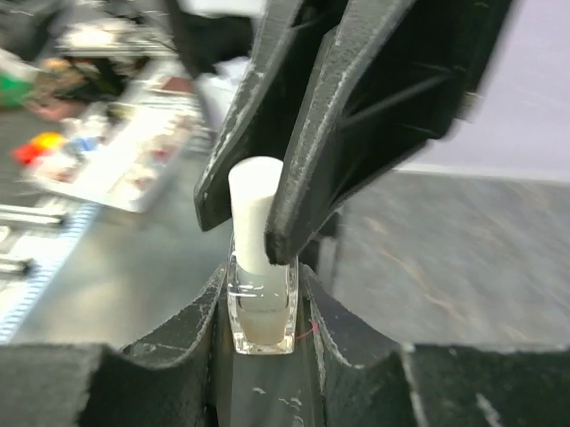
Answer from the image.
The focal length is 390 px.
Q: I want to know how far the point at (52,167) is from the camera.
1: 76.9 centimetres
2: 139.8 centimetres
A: 1
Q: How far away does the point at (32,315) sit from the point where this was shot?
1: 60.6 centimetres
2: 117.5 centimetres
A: 1
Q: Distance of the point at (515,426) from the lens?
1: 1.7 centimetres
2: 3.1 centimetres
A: 2
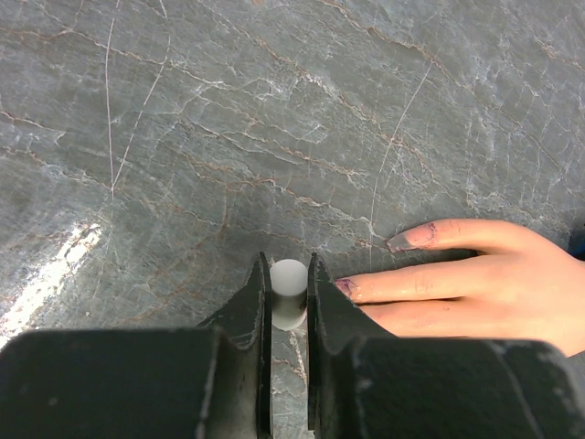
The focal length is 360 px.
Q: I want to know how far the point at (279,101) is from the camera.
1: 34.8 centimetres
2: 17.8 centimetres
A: 2
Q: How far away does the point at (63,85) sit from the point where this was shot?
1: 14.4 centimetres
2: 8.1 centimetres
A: 1
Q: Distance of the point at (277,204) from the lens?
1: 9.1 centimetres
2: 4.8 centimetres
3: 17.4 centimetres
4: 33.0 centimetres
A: 3
